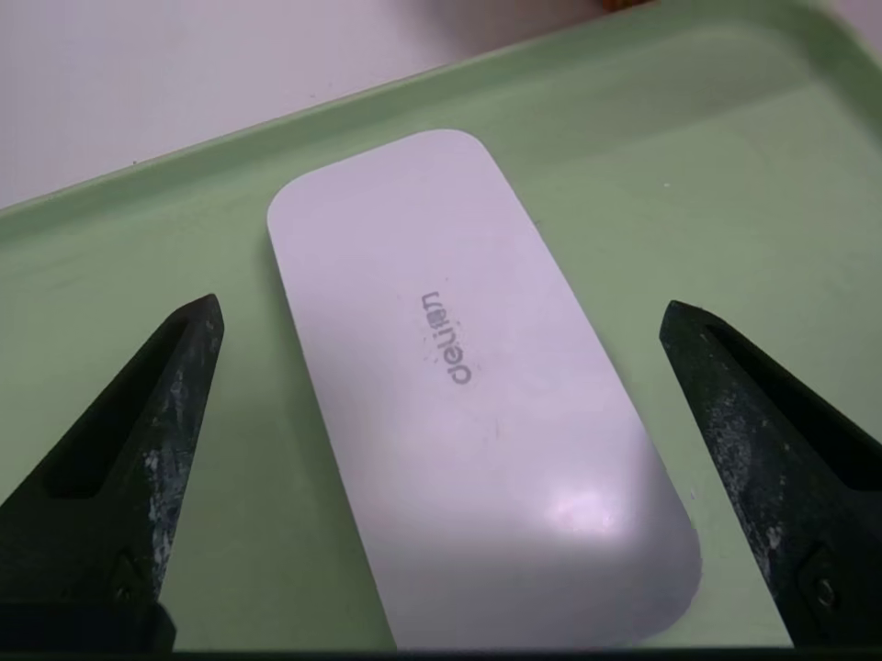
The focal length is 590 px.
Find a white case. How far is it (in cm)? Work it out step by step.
Pixel: (452, 394)
Edges: (333, 452), (609, 360)
Apparent span = √((609 - 333)² + (452 - 360)²) = 291 px
Real span ≈ 6.0 cm
Distance from the camera = focal length · real span / apparent span = 590 · 6.0 / 291 = 12.2 cm
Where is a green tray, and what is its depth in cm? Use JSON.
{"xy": [729, 211], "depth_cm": 16.7}
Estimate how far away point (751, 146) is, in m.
0.175
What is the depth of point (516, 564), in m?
0.110
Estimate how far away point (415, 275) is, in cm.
13.5
